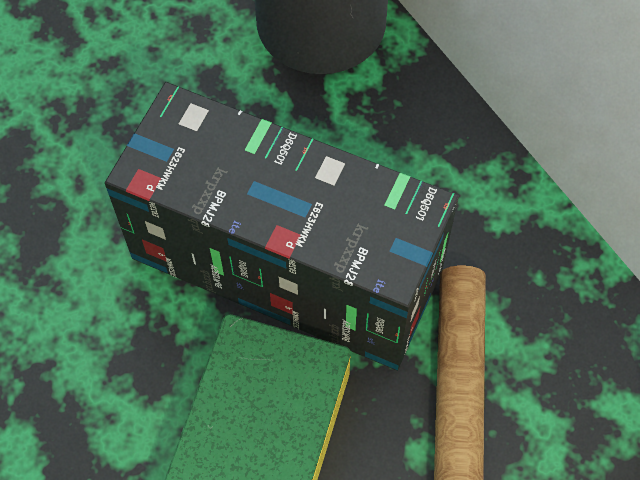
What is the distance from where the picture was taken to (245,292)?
618mm

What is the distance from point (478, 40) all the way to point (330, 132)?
10.2cm

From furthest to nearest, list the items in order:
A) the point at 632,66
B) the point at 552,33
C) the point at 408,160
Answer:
the point at 408,160
the point at 552,33
the point at 632,66

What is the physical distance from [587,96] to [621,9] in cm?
7.3

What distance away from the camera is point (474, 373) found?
596 mm

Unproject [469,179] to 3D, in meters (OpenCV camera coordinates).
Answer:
(0.087, -0.035, 0.673)

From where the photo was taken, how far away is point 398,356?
602mm

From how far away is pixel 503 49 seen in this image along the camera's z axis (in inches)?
25.24

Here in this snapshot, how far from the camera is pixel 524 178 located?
673 millimetres

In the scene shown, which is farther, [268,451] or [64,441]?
[64,441]

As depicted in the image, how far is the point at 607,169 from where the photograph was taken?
2.002 ft

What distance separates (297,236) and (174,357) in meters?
0.118

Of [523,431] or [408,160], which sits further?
[408,160]

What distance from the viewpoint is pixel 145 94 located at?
2.294ft

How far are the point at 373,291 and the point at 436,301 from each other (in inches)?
4.14

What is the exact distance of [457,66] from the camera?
0.704 meters

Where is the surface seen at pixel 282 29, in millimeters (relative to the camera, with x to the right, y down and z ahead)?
(-22, -124, 675)

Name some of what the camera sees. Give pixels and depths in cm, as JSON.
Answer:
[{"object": "box", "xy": [282, 223], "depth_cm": 55.8}]
